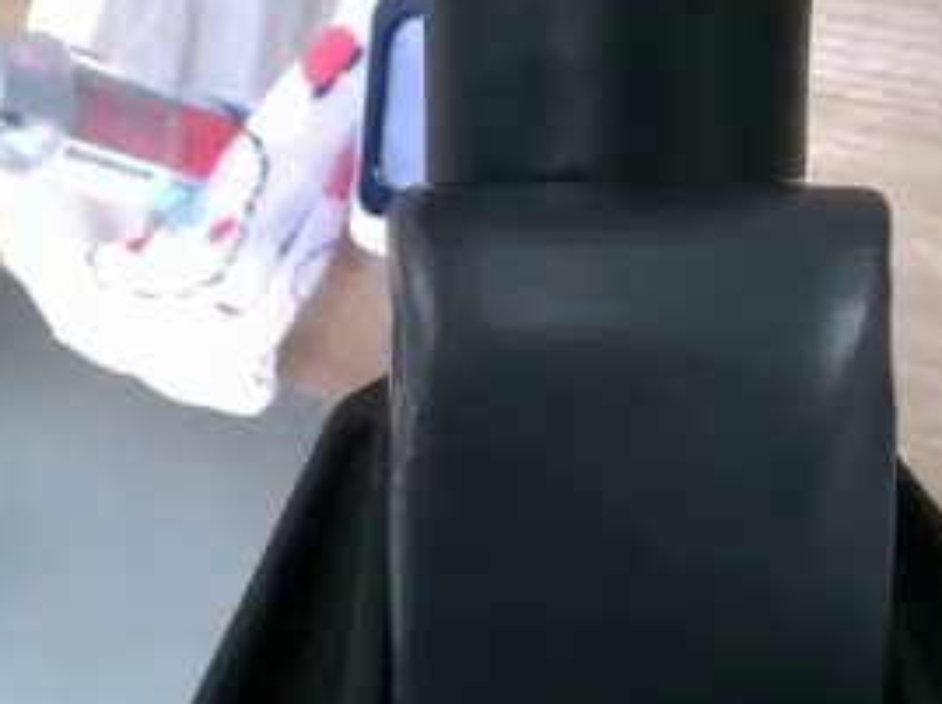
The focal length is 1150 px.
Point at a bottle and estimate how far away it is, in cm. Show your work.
Pixel: (57, 120)
Opposite edges: (36, 174), (83, 53)
Span in pixels = √((83 − 36)² + (174 − 53)²) = 130 px
Actual span ≈ 5.0 cm
Distance = focal length × actual span ÷ span in pixels = 1150 × 5.0 ÷ 130 = 44.2 cm
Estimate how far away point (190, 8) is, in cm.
61.7
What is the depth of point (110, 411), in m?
1.804
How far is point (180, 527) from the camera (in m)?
1.692
